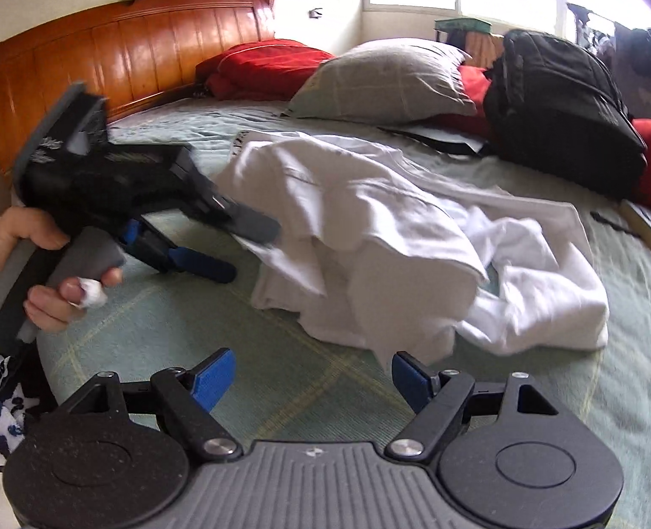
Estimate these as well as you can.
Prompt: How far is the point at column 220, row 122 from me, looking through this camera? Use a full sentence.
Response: In camera coordinates, the point at column 220, row 122 has a depth of 69.1 cm.

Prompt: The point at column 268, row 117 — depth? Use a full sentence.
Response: The distance between the lens and the point at column 268, row 117 is 71.9 cm.

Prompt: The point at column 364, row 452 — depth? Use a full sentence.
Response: Measured from the camera, the point at column 364, row 452 is 5.5 cm away.

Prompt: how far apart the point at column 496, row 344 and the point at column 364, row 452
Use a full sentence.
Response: From the point at column 496, row 344 to the point at column 364, row 452 it is 15.8 cm.

